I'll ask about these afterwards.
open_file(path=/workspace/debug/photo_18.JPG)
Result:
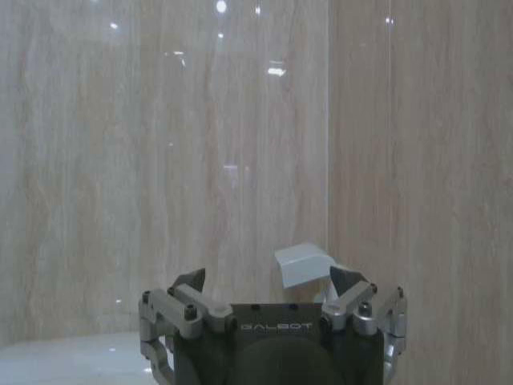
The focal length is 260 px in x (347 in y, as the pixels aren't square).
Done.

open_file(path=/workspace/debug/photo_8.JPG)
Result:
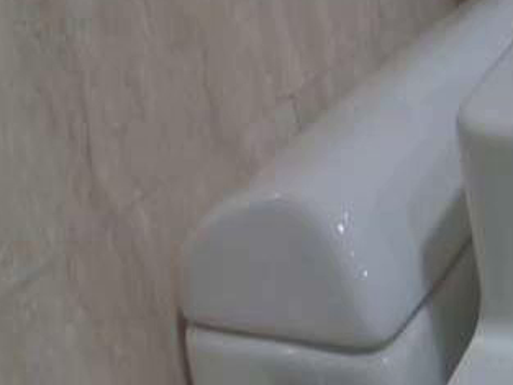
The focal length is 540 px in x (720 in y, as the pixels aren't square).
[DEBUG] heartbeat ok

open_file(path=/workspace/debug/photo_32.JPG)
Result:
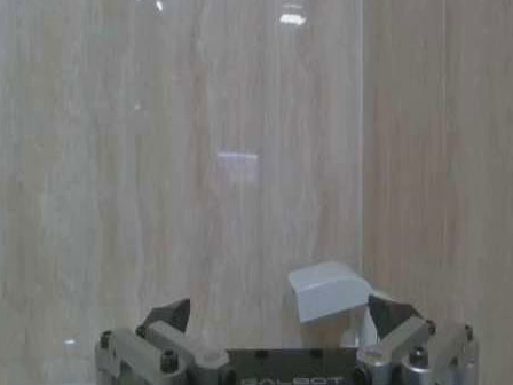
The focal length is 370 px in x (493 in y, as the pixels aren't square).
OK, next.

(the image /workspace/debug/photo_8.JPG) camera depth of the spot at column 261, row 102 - 39 centimeters
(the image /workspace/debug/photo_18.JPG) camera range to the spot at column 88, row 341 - 51 centimeters
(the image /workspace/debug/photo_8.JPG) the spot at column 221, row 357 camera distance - 32 centimeters
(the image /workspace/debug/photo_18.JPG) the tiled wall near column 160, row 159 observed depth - 58 centimeters
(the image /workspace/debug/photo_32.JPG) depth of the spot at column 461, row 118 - 38 centimeters
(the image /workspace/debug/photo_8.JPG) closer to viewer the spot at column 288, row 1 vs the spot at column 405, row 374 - The spot at column 405, row 374
